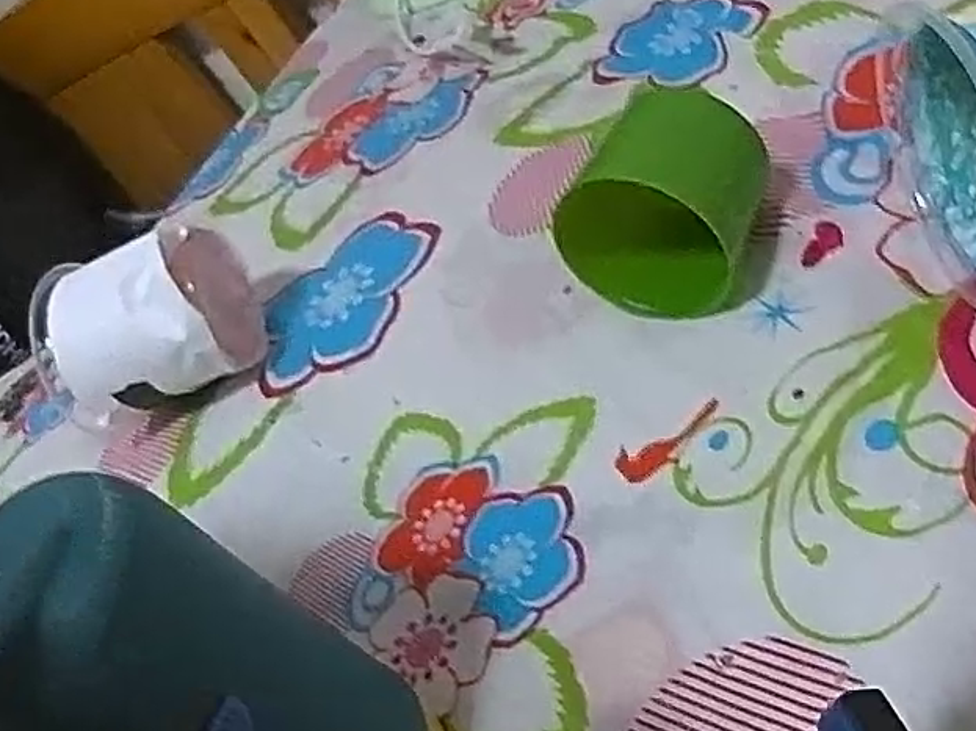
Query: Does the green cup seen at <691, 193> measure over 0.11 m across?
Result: no
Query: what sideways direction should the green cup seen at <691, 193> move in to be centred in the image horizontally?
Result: left
